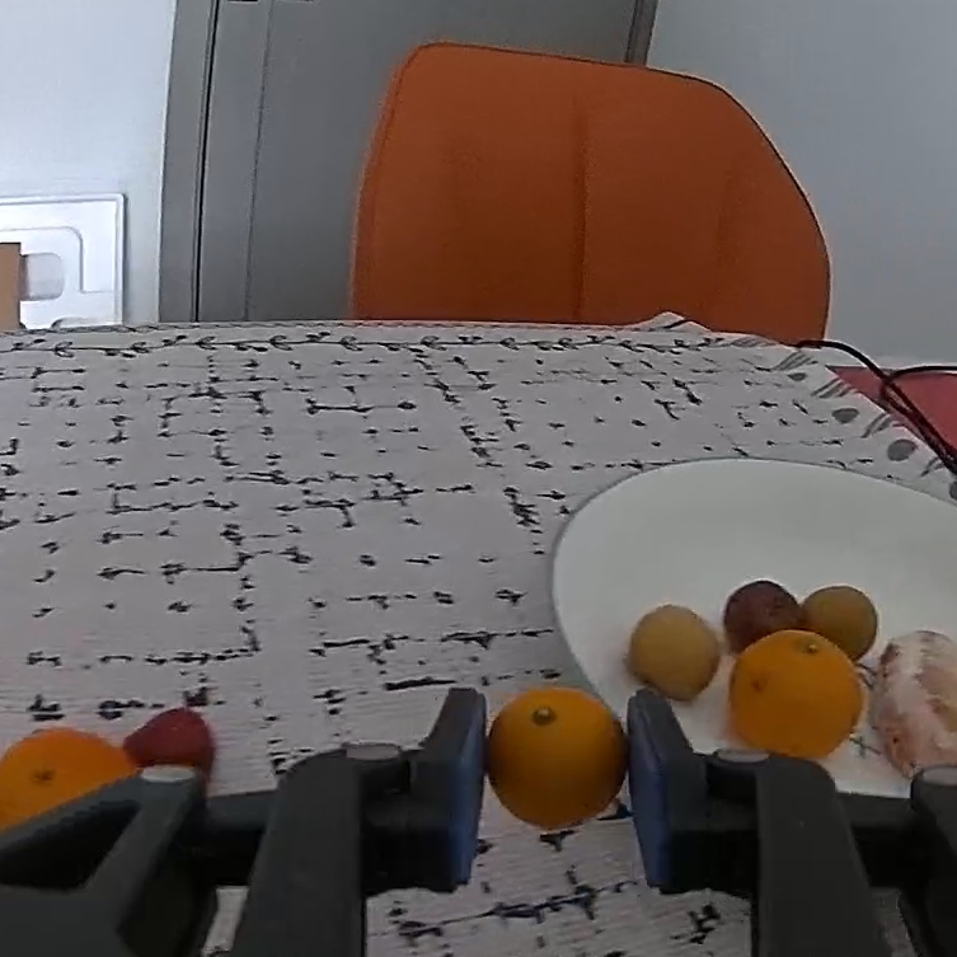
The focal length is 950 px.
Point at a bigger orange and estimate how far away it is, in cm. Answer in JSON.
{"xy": [51, 765], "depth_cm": 17.7}
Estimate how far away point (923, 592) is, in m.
0.334
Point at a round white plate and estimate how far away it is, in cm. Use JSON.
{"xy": [694, 530], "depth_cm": 32.8}
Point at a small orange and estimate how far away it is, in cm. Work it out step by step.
Location: (553, 742)
Edges: (527, 692), (584, 817)
Size in the image = √((584 − 527)² + (817 − 692)²) = 137 px
Real size ≈ 2.0 cm
Depth = focal length × real size ÷ size in the image = 950 × 2.0 ÷ 137 = 13.9 cm
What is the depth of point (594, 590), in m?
0.280
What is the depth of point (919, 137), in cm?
110.0
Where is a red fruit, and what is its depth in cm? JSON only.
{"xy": [172, 737], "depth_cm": 20.9}
